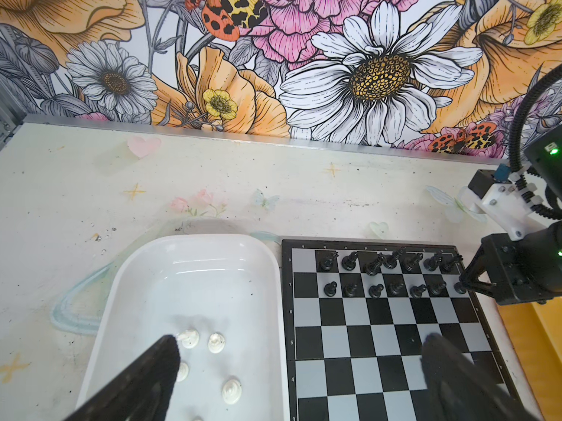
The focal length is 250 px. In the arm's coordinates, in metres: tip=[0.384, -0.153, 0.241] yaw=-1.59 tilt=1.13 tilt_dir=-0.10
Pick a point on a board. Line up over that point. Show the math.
Board: at (379, 340)
Going straight down, the gripper lands at: (264, 394)
Error right in the picture ~ 0.133 m
Error up in the picture ~ 0.050 m
Picture right, in the arm's axes = (cos(yaw), sin(yaw)) = (cos(-1.59), sin(-1.59)) = (-0.019, -1.000)
Picture up, in the arm's axes = (-sin(yaw), cos(yaw)) = (1.000, -0.019)
Move = error right * picture right + error up * picture up = 0.133 * (-0.019, -1.000) + 0.050 * (1.000, -0.019) = (0.047, -0.134) m
New position = tip + move = (0.384, -0.153) + (0.047, -0.134) = (0.431, -0.287) m
Length of the move = sqrt(0.047**2 + (-0.134)**2) = 0.142 m
Lined up before the move (within 0.02 m)? 0.142 >= 0.02, so no
